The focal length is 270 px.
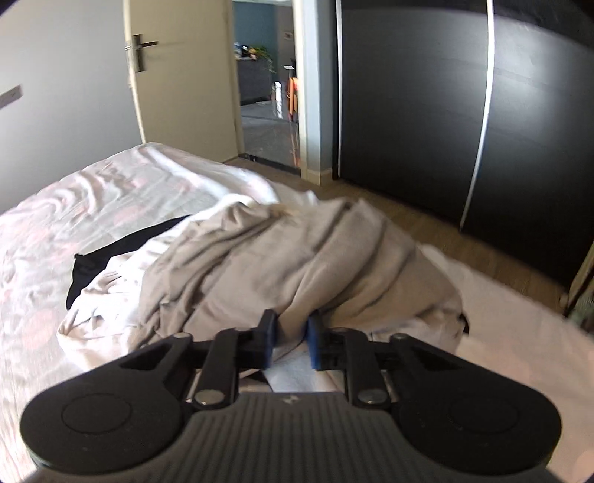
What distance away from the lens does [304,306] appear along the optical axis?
133 millimetres

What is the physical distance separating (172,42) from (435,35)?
1.500 m

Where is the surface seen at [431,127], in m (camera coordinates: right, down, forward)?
(0.617, -0.541, 1.031)

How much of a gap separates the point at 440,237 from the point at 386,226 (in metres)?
1.117

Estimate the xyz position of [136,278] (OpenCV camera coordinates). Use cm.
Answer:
(-16.5, 3.0, 26.2)

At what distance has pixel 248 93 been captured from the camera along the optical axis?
432.5 centimetres

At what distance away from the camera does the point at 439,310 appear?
6.13 inches

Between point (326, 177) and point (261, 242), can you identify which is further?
point (326, 177)

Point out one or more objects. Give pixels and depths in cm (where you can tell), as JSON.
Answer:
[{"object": "bed", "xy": [74, 208], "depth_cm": 53.4}, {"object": "open doorway", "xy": [267, 93]}, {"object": "dark wardrobe", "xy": [446, 112], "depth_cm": 94.4}, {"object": "crumpled taupe garment", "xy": [297, 260], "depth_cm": 17.4}, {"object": "black garment", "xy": [123, 242], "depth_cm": 39.0}, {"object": "white garment", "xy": [108, 297], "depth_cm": 27.6}]

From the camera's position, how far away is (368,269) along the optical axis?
0.576 ft

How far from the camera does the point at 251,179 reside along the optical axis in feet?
1.757

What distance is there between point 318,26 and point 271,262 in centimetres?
148.3

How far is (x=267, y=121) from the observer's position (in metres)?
3.381

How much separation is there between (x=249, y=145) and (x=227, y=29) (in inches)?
44.16

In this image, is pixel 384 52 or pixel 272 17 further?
pixel 272 17

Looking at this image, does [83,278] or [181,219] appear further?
[181,219]

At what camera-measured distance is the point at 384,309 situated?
15.6 cm

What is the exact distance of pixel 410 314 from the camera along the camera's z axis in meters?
0.152
